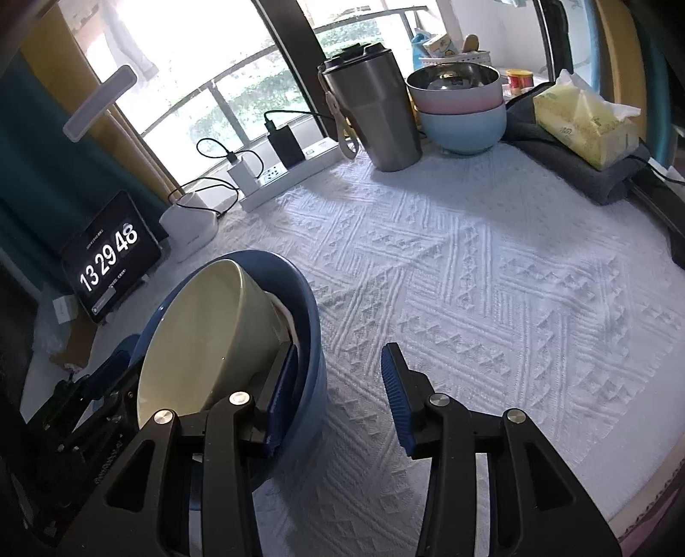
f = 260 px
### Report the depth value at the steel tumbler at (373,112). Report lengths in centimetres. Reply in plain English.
Its depth is about 25.1 centimeters.

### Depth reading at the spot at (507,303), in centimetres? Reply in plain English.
Approximately 15.6 centimeters.

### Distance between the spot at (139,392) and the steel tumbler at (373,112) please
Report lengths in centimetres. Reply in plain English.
About 33.4 centimeters apart.

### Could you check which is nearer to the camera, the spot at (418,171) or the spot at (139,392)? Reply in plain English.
The spot at (139,392) is nearer the lens.

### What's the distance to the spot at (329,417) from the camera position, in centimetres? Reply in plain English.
15.9 centimeters or so.

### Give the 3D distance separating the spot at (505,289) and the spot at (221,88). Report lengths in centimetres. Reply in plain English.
The distance is about 201.9 centimeters.

